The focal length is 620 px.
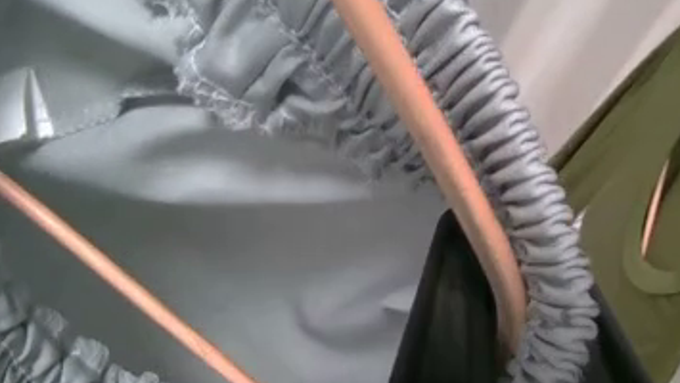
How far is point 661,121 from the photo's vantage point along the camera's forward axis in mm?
396

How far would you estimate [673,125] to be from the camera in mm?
380

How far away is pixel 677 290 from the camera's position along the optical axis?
30.2cm

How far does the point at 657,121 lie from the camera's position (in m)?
0.402

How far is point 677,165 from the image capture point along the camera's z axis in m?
0.360

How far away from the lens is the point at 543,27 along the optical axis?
1.230 meters

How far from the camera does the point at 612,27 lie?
1088mm

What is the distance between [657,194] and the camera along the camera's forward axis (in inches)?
14.01

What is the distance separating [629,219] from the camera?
37.3cm
